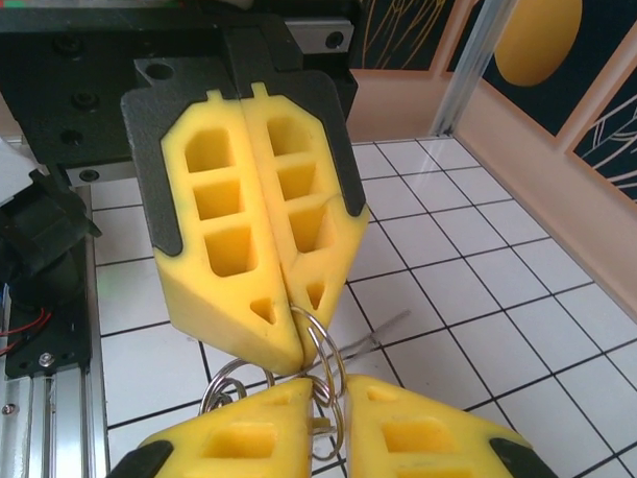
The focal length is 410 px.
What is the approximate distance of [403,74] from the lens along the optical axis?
2.687 ft

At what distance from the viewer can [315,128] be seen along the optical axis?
10.4cm

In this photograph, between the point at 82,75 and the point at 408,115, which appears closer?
the point at 82,75

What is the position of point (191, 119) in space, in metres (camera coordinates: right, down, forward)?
(-0.029, -0.027, 0.094)

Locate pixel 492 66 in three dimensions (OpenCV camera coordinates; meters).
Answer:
(0.350, -0.346, 0.825)

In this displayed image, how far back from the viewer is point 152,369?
422mm

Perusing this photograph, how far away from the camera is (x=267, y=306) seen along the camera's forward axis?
9.2 cm

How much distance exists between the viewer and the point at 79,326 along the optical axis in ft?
1.411

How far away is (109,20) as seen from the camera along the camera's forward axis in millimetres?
100

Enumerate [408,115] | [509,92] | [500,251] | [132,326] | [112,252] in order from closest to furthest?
[132,326], [112,252], [500,251], [509,92], [408,115]

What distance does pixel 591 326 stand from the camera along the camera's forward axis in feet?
1.904

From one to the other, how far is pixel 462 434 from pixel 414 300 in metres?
0.503

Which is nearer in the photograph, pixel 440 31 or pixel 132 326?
pixel 132 326

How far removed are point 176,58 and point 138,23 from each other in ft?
0.040

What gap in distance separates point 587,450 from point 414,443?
512mm

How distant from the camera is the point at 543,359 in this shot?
524 mm

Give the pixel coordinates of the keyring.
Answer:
[334,347]

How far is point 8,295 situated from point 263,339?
0.477 meters
